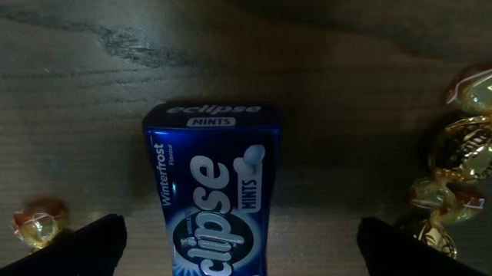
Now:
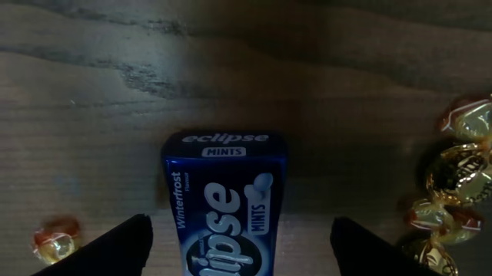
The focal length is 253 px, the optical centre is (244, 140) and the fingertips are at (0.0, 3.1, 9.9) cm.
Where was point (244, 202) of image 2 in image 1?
[234, 177]
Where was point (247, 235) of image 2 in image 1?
[237, 213]
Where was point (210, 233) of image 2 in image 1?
[197, 211]
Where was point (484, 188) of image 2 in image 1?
[490, 163]
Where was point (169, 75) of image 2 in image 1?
[152, 40]
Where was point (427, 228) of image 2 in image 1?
[427, 208]
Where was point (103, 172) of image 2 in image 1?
[83, 149]
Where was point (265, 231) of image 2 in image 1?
[257, 209]
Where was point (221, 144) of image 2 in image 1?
[208, 115]
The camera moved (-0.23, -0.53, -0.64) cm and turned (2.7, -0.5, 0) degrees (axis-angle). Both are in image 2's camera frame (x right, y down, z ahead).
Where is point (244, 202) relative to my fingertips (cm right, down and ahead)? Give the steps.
Same point in image 1: (234, 177)
Lens distortion: small
With the camera's turn undone = (234, 177) rotated by (-2.7, 0.5, 0) degrees = (236, 189)
Parallax in y = 189 − 202 = -13 px
Pixels from centre = 189 − 140 = 49 px
Depth = (focal length × move down − pixels from centre × move ahead) ÷ parallax = (253 × (-0.53) − 49 × (-0.64)) ÷ (-13) = (-134.09 − (-31.36)) ÷ (-13) = -102.73 ÷ (-13) = 7.9 cm
Right of the camera = (x − centre x) × depth ÷ focal length = (244 − 244) × 7.9 ÷ 253 = 0.0 cm
Down from the camera = (y − centre y) × depth ÷ focal length = (202 − 140) × 7.9 ÷ 253 = 1.9 cm
Offset = (right, down, depth) − fingertips = (0.0, 1.9, 7.9) − (0.0, 3.1, 9.9) = (0.0, -1.2, -2.0) cm
Would the fingertips close on that exact spot? no
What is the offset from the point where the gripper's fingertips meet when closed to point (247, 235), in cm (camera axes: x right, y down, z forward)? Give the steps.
Same point in image 1: (237, 213)
Lens distortion: small
With the camera's turn undone = (237, 213) rotated by (-2.7, 0.5, 0) degrees = (239, 226)
Parallax in y = 226 − 235 = -9 px, too small to triangulate
Depth by eye ≈ 8.2 cm
Right of the camera = (x − centre x) × depth ÷ focal length = (247 − 244) × 8.2 ÷ 253 = 0.1 cm
Down from the camera = (y − centre y) × depth ÷ focal length = (235 − 140) × 8.2 ÷ 253 = 3.1 cm
Offset = (right, down, depth) − fingertips = (0.1, 3.1, 8.2) − (0.0, 3.1, 9.9) = (0.1, 0.0, -1.7) cm
Would the fingertips close on that exact spot? yes
